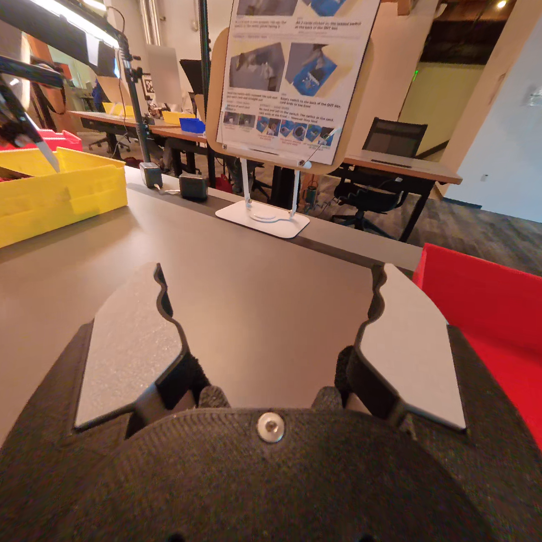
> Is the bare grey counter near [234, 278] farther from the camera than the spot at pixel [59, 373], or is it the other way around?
bare grey counter near [234, 278]
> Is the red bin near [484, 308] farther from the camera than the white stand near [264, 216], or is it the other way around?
white stand
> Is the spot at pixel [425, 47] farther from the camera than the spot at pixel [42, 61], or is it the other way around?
spot at pixel [425, 47]
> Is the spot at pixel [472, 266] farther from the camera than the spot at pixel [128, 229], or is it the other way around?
spot at pixel [128, 229]
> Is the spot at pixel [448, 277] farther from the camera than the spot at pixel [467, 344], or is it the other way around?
spot at pixel [448, 277]
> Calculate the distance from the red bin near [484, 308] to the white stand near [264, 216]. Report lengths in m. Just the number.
0.470
